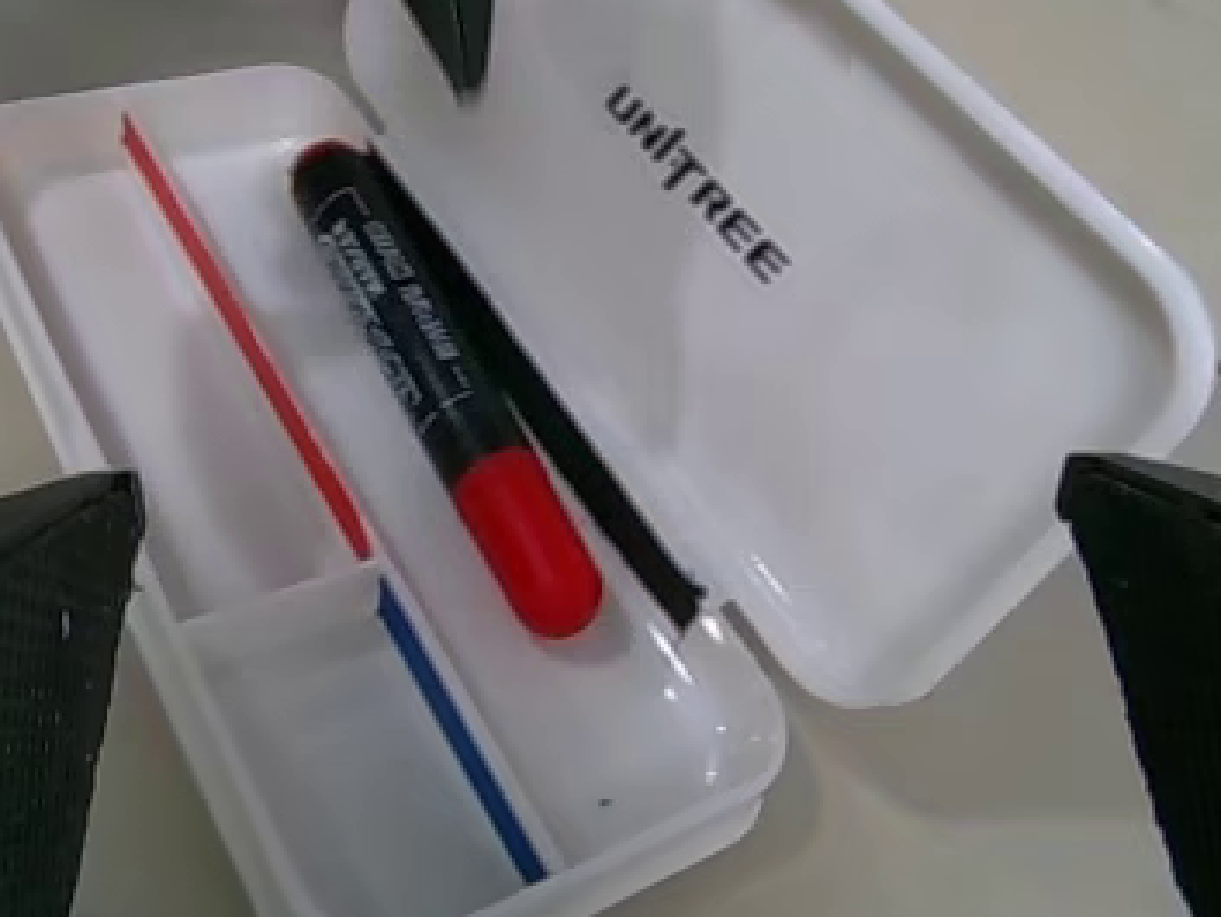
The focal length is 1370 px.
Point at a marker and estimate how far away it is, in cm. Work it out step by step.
Pixel: (475, 444)
Opposite edges: (406, 410), (485, 367)
Size in pixels = sqrt((485 - 406)^2 + (410 - 367)^2) = 90 px
True size ≈ 1.7 cm
Distance from the camera = focal length * true size / size in pixels = 1370 * 1.7 / 90 = 25.9 cm
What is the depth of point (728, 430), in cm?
25.1
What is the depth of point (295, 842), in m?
0.210
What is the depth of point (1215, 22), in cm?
45.6
